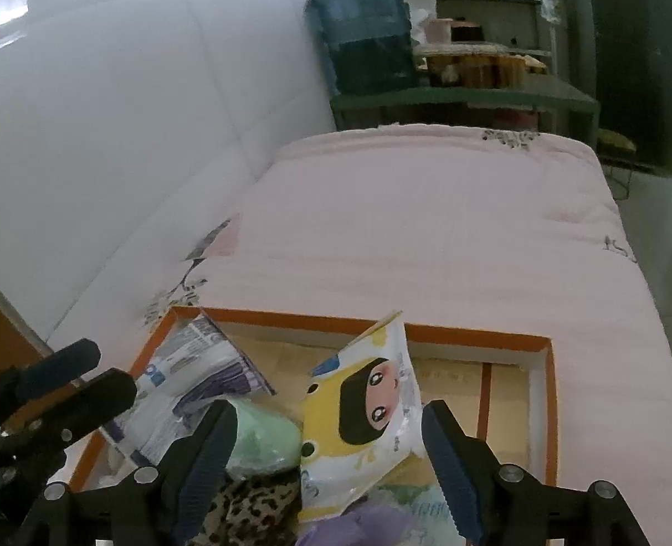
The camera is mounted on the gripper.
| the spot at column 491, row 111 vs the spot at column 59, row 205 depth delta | 43 in |
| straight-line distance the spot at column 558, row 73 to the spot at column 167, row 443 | 91 in |
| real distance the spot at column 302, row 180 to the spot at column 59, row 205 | 13 in |
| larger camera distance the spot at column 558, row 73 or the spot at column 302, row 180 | the spot at column 558, row 73 |
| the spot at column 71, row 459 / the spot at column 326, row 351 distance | 10 in |
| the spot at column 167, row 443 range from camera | 6 in |
